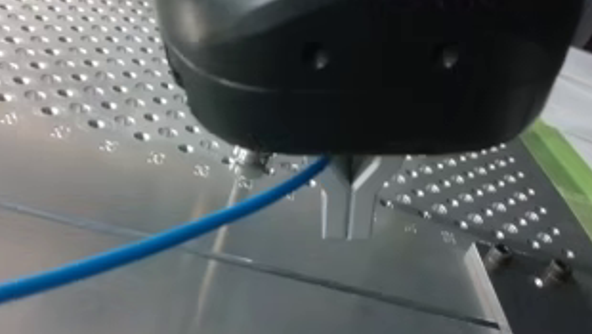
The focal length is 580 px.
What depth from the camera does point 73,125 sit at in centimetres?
25.5

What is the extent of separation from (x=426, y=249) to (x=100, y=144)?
0.15 meters

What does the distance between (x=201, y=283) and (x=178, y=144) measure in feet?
0.30

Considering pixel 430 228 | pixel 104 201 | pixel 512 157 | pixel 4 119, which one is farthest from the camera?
pixel 512 157

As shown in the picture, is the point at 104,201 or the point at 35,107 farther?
the point at 35,107

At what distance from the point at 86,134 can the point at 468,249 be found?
0.585ft

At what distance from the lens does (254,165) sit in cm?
27.3

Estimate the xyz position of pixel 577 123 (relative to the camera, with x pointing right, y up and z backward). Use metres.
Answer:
(0.251, 0.039, -0.518)

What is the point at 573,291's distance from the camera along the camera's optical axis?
260 mm

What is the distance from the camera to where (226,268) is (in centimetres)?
20.6

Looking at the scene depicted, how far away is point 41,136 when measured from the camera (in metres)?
0.24

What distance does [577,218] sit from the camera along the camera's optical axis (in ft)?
1.10

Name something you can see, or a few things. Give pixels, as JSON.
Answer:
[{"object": "cable", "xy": [113, 256]}]

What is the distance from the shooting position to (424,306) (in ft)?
0.73

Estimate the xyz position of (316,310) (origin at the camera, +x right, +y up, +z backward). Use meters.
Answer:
(0.007, -0.050, -0.201)

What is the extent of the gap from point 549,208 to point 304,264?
0.18 meters

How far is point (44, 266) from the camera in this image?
0.18 metres

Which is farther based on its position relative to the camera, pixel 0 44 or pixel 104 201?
pixel 0 44
